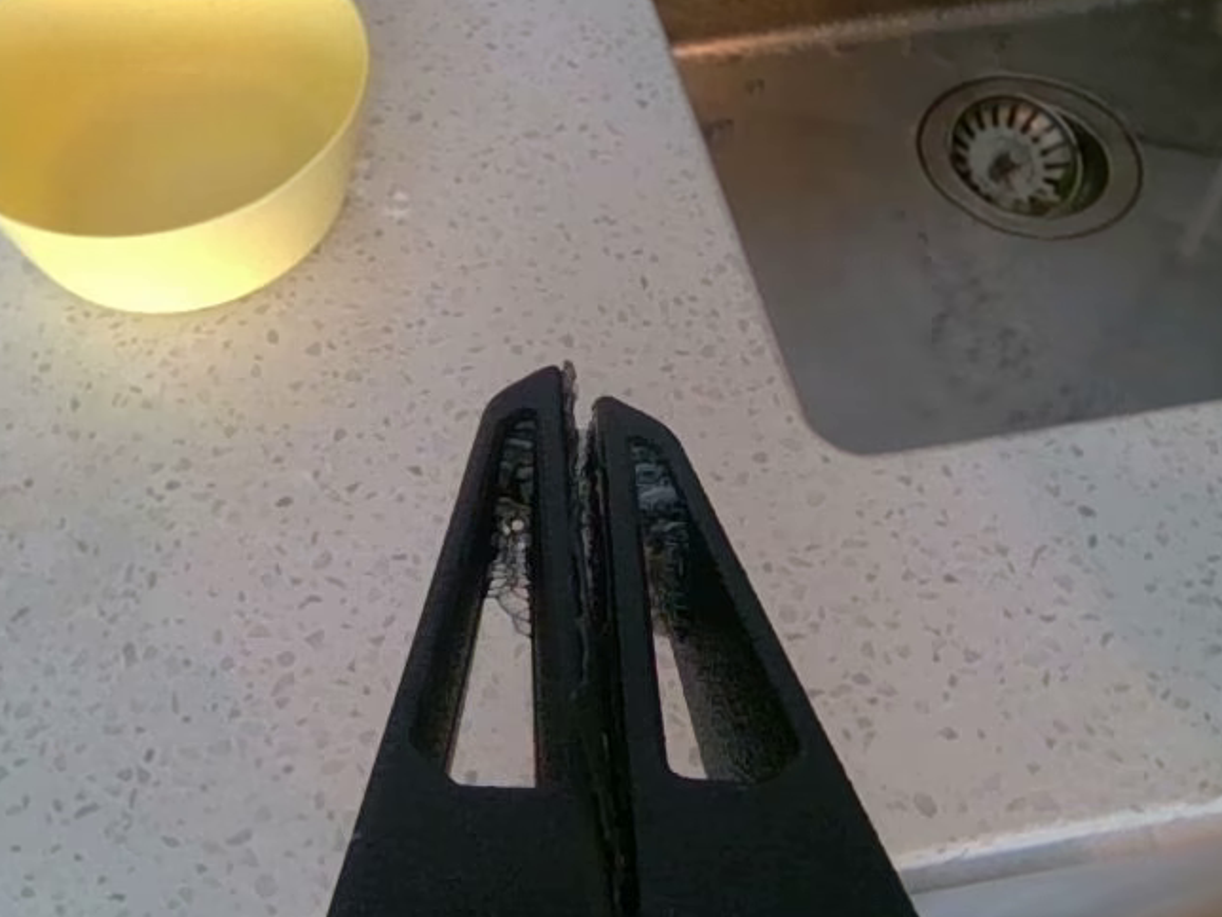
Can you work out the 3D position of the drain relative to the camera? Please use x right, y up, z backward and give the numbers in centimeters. [30.5, 17.4, -66.1]
